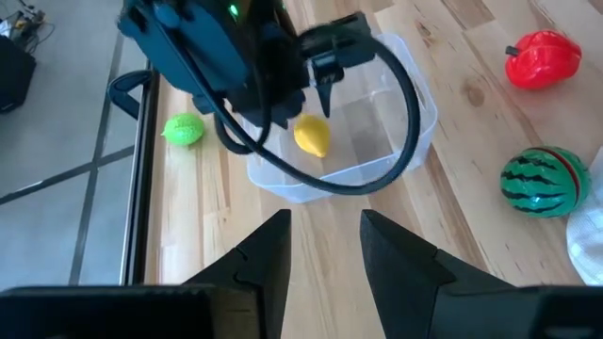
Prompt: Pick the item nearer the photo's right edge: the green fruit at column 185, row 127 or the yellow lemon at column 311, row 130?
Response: The yellow lemon.

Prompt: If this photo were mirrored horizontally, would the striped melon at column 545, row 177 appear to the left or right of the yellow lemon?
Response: Left.

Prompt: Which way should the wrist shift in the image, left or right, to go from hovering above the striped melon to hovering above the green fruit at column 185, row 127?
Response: Left.

